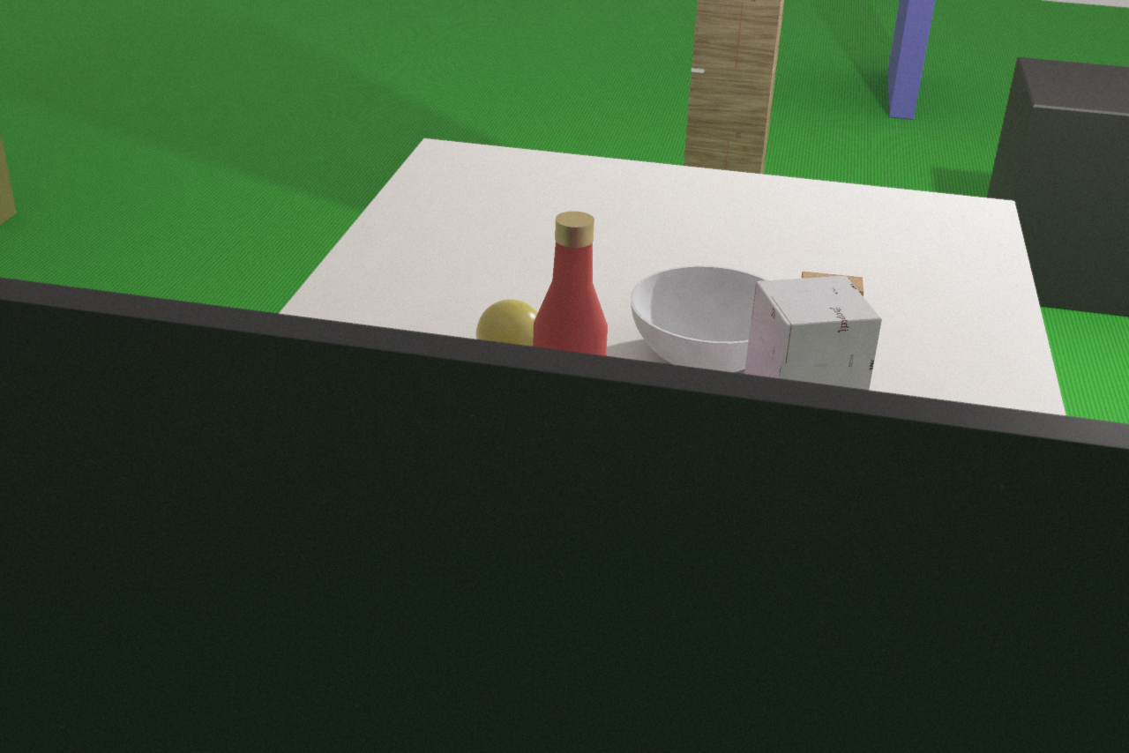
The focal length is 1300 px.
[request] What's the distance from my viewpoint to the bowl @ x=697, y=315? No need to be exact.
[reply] About 1324 millimeters.
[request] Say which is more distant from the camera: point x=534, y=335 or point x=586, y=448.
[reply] Point x=534, y=335.
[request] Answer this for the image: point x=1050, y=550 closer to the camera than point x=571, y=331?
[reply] Yes.
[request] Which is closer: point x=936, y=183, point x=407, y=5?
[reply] Point x=936, y=183.
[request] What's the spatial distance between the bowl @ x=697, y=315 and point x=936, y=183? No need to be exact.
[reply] About 2397 millimeters.
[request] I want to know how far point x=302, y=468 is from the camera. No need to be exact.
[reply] About 618 millimeters.
